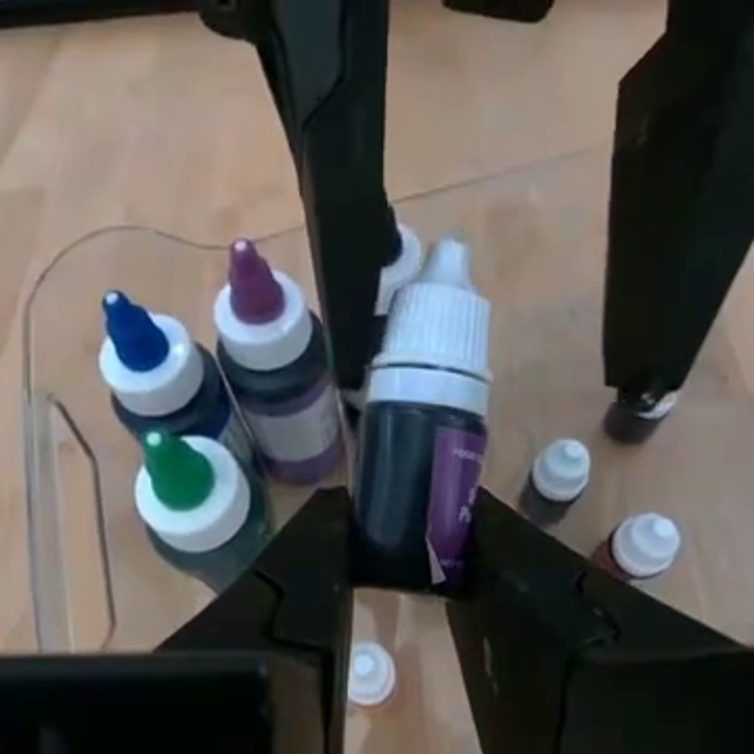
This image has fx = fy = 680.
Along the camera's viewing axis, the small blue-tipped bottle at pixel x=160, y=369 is 18.5 centimetres out.
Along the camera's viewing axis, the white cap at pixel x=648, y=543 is 20.5 centimetres out.
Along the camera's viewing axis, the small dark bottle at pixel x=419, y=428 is 9.1 centimetres out.
